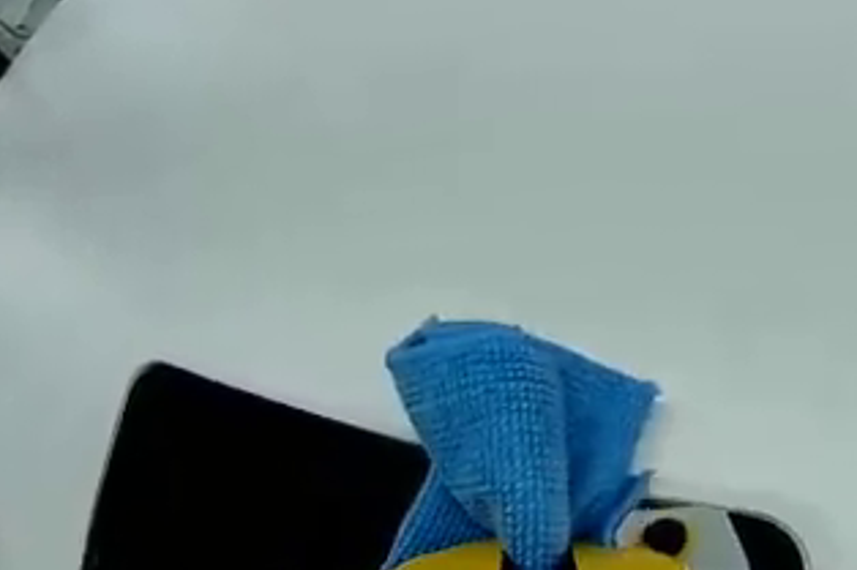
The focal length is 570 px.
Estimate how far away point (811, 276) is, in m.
0.146
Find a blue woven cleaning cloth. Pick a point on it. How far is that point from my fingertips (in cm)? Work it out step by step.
Where the fingertips would meet: pixel (555, 522), depth ≈ 12.8 cm
Blue woven cleaning cloth: pixel (525, 429), depth ≈ 10.3 cm
Ahead = object depth − fingertip depth = 10.3 − 12.8 = -2.5 cm
Right of the fingertips ≈ -0.8 cm
Down from the fingertips ≈ -3.0 cm
Distance = √(ahead² + right² + down²) = √((-2.5)² + (-0.8)² + (-3.0)²) = 4.0 cm
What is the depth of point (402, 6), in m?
0.249
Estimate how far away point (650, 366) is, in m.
0.147
